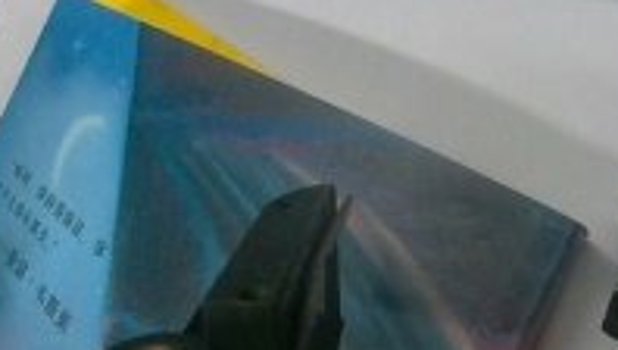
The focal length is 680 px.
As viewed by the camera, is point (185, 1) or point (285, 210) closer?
point (285, 210)

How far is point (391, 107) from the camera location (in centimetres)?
16.0

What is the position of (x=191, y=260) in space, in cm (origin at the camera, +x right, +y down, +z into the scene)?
(-1.9, 1.5, 12.0)

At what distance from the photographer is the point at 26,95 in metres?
0.198

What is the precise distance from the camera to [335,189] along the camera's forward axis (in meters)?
0.113

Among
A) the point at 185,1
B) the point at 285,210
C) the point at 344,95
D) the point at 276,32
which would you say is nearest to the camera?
the point at 285,210

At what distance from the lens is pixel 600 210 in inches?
4.63

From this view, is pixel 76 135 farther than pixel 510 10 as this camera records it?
Yes

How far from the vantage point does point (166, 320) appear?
119mm

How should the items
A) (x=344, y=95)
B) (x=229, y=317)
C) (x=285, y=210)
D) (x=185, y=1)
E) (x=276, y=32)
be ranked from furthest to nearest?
(x=185, y=1), (x=276, y=32), (x=344, y=95), (x=285, y=210), (x=229, y=317)

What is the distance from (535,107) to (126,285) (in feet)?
0.293

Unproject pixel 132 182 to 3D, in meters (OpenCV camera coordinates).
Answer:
(-0.037, 0.002, 0.152)

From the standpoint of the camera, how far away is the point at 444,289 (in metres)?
0.108

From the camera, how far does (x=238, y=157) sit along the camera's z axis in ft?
0.436

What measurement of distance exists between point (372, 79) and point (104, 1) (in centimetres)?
10.4

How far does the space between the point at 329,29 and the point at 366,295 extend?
3.59 inches

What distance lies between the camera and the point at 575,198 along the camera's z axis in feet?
0.399

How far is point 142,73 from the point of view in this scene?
0.530 feet

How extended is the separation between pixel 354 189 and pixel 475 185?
0.066 feet

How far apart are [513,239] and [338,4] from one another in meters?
0.100

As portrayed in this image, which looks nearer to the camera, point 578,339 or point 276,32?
point 578,339

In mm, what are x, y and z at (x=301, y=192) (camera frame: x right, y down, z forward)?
(-1, 2, 97)

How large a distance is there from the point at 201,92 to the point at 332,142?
0.144 feet
